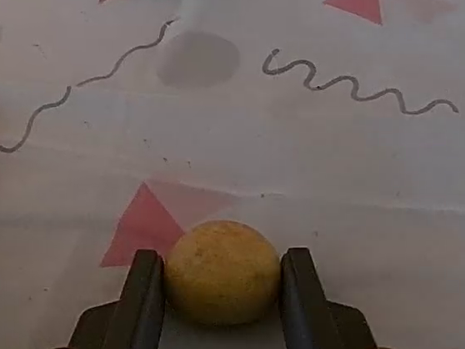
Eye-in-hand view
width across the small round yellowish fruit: 2.5 centimetres
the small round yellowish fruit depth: 10.6 centimetres
